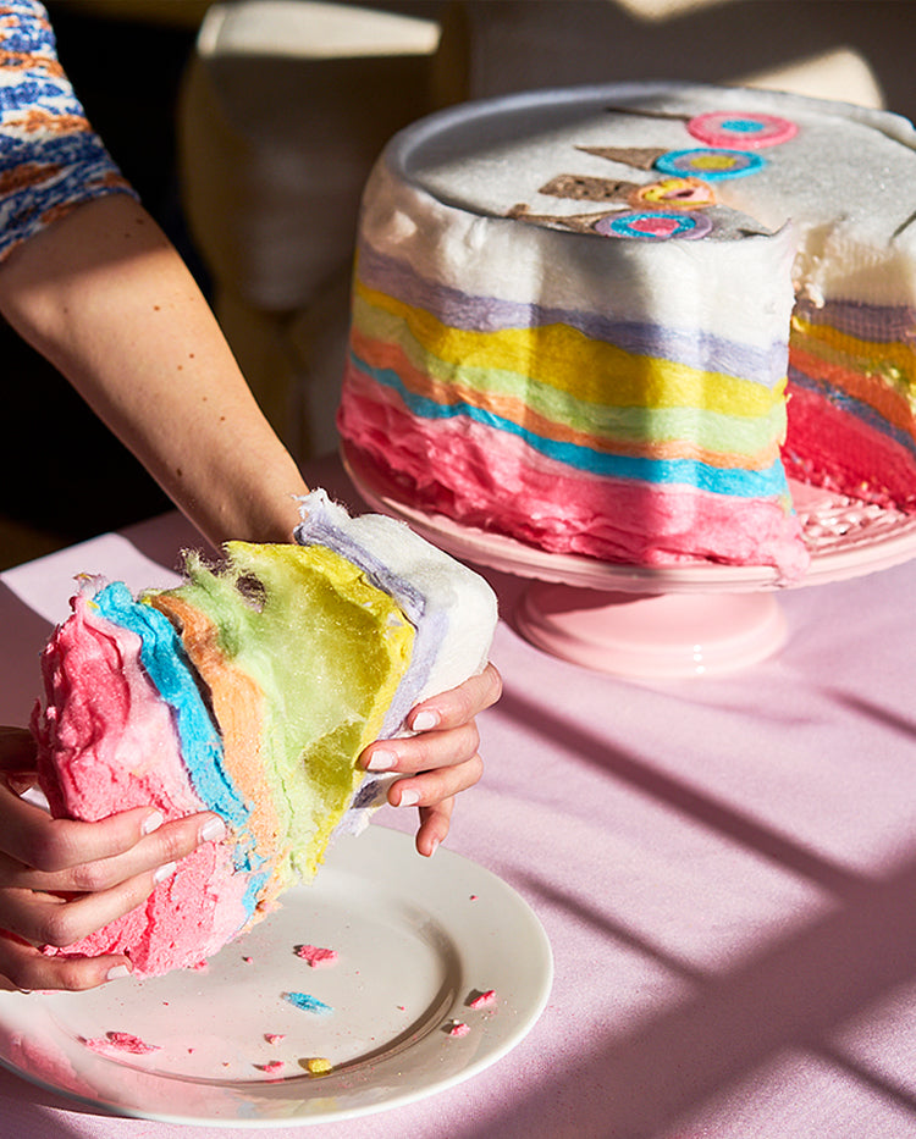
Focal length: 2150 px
Behind the pink crumb at (x=121, y=1044), at a greater camera distance, sits the cake stand pedestal base at (x=651, y=630), by 28 centimeters.
Behind the rainbow cotton candy cake at (x=250, y=707), at a greater camera distance, sits pixel (x=866, y=158), by 35 centimeters.
Behind pixel (x=177, y=310), at a greater camera distance, sits pixel (x=895, y=141), by 20 centimeters.
From where the picture was taken, pixel (x=12, y=105) is about 96 centimeters away.
